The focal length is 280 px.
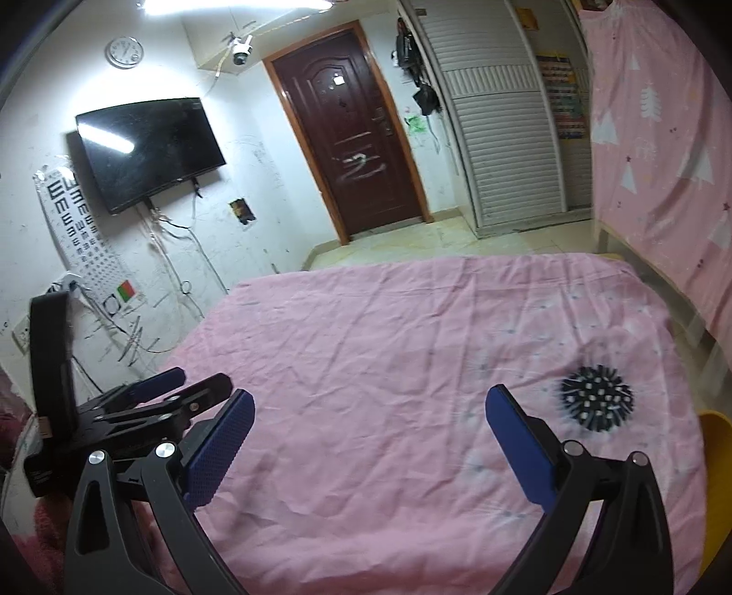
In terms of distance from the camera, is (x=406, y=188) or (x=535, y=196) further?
(x=406, y=188)

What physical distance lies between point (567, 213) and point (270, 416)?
2.297m

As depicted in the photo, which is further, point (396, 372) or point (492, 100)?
point (492, 100)

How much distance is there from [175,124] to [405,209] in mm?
2019

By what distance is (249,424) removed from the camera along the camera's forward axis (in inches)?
4.10

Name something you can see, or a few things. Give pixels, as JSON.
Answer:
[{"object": "yellow bin", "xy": [716, 484]}, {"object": "black TV", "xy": [149, 150]}]

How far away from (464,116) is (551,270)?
174.2cm

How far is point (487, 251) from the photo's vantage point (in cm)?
174.1

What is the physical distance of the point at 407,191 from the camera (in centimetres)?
234.8

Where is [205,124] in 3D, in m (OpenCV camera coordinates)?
(-1.005, -1.169, 1.234)

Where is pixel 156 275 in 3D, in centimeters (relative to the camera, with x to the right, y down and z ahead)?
(-94.5, -16.7, 98.9)

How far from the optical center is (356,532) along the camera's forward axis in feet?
0.367

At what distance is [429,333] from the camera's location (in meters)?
0.216

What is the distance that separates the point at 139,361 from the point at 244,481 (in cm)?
107.7

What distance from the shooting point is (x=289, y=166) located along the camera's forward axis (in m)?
2.236

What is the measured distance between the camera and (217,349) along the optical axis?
317mm

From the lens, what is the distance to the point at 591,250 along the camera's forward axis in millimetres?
1340

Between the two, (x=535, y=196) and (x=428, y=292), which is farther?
(x=535, y=196)
